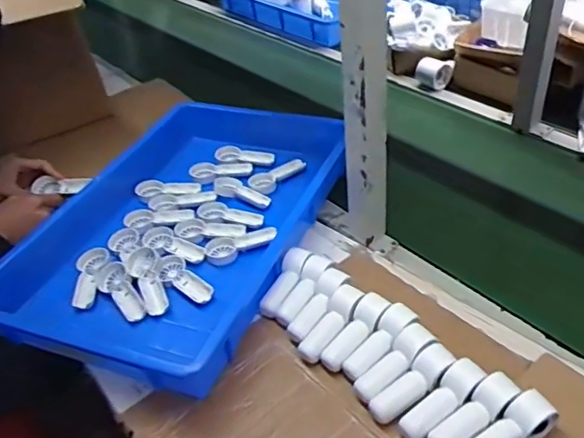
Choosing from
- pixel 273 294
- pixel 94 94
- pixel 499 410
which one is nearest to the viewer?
pixel 499 410

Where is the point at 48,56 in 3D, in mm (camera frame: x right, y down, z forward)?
(-435, -290, 986)

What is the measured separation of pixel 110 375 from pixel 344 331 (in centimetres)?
30.9

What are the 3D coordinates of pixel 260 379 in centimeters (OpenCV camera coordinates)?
(-3.8, 19.3, 65.1)

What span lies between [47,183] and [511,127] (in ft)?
2.879

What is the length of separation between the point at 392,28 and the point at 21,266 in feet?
2.880

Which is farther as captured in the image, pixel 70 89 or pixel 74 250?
pixel 70 89

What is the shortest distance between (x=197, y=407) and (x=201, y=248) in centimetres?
26.5

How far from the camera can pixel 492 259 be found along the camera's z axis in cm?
91.5

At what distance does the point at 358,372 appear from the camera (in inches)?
24.80

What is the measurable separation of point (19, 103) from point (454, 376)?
874mm

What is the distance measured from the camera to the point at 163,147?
978 millimetres

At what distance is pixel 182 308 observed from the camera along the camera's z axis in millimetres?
762

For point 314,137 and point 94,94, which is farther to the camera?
point 94,94

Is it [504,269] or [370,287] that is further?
[504,269]

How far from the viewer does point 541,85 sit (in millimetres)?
957

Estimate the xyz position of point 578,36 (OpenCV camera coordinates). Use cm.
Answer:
(55.0, -35.0, 100.8)

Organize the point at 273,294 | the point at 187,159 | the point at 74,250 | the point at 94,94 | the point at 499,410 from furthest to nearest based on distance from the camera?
the point at 94,94
the point at 187,159
the point at 74,250
the point at 273,294
the point at 499,410

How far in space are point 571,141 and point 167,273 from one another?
0.755 metres

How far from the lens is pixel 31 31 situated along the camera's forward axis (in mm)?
903

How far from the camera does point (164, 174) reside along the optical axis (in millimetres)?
989

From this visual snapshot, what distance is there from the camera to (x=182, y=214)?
2.925 ft

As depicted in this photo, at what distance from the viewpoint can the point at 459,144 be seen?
41.92 inches
